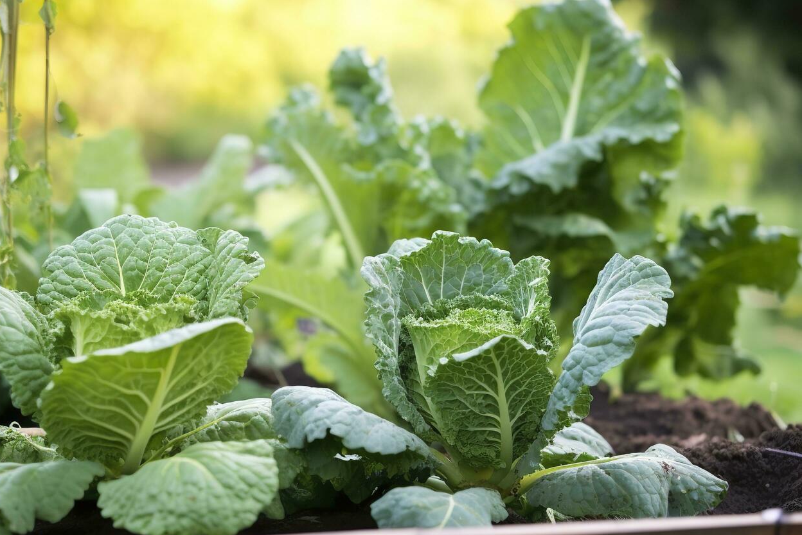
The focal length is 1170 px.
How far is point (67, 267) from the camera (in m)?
1.072
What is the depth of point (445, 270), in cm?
112.8
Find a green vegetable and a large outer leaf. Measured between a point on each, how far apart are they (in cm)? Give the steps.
Green vegetable: pixel (491, 395), depth: about 101.7 cm
Large outer leaf: pixel (150, 266), depth: about 108.8 cm
Offset across the image: about 32.8 cm
Depth offset = 108.8 - 101.7 = 7.1 cm
Total distance = sqrt(offset across the image^2 + depth offset^2) = sqrt(32.8^2 + 7.1^2) = 33.6 cm
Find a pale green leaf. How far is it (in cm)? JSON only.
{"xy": [141, 389], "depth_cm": 96.0}
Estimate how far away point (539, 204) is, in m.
1.604
